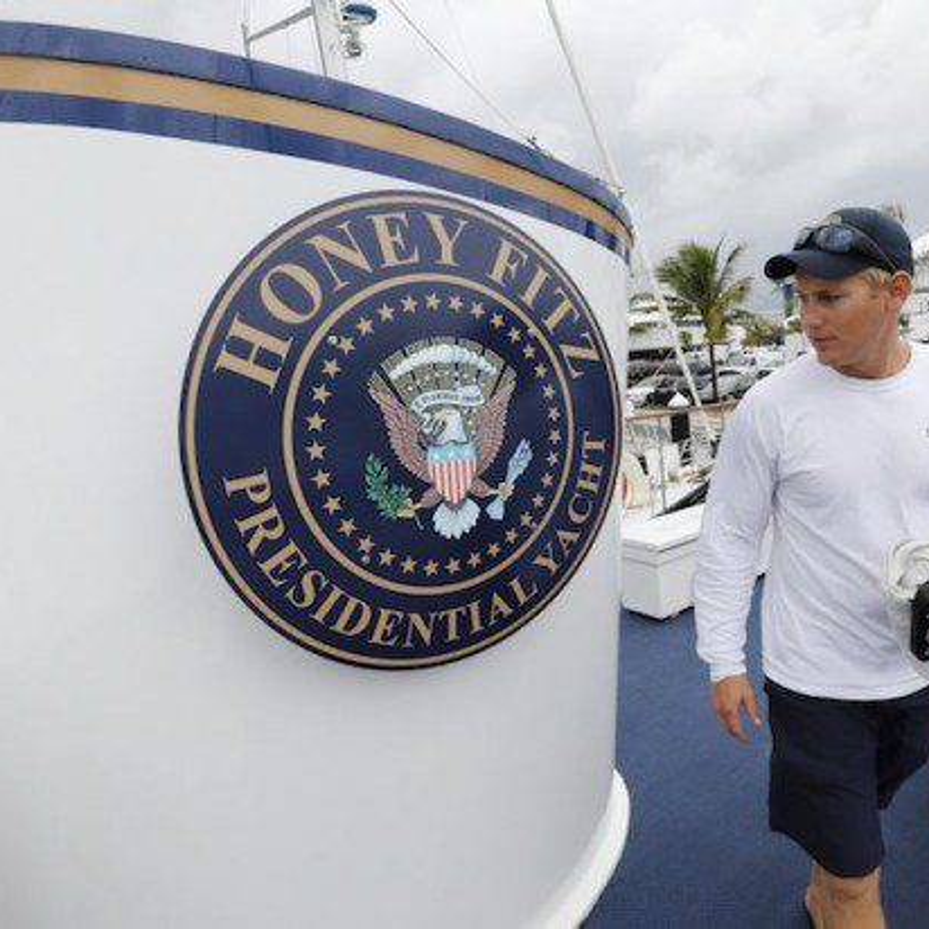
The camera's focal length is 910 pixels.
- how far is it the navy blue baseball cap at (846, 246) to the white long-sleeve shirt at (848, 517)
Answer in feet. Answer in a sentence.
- From the navy blue baseball cap at (846, 246) to the white long-sleeve shirt at (848, 517) it is 1.5 ft.
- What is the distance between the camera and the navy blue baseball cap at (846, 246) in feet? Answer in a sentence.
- From the look of it, the navy blue baseball cap at (846, 246) is 4.9 ft from the camera.
